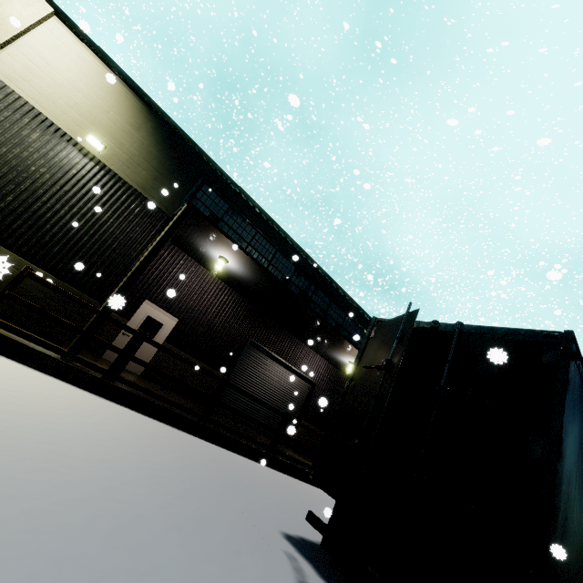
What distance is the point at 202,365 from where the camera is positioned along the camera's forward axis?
12391 millimetres

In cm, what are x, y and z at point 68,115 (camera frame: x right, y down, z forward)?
(-635, -503, 831)

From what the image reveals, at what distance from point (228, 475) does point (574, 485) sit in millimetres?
5063

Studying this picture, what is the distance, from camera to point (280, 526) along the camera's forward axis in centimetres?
437

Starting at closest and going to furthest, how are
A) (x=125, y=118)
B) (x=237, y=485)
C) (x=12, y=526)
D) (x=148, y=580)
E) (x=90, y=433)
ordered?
(x=12, y=526)
(x=148, y=580)
(x=90, y=433)
(x=237, y=485)
(x=125, y=118)

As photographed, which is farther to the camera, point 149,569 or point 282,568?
point 282,568

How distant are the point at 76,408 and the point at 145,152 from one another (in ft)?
26.6

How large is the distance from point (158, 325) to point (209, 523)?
9363 mm

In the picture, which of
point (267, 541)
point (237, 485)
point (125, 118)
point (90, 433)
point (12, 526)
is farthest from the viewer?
point (125, 118)

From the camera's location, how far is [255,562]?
3020 mm

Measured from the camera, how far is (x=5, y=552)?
5.52 feet

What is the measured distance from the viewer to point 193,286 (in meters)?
12.3

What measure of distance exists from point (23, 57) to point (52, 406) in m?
9.44

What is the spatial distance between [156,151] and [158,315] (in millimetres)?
5939

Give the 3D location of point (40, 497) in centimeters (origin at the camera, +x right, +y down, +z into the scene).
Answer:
(-195, 161, 227)

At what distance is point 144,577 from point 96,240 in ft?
29.0

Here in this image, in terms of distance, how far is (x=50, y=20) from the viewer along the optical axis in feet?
26.7

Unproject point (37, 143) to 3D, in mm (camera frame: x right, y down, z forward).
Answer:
(-6874, -4011, 7898)

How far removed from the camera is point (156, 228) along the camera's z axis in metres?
9.60

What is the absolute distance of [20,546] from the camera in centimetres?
178

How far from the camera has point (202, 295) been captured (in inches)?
491

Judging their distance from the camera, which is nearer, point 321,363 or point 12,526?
point 12,526

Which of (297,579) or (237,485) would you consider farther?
(237,485)
